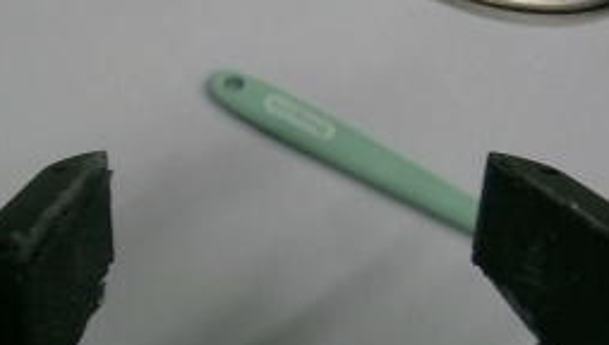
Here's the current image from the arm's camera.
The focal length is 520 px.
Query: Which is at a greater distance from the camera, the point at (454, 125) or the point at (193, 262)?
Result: the point at (454, 125)
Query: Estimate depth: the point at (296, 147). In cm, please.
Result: 17.3 cm
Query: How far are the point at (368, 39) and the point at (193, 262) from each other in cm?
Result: 10.7 cm
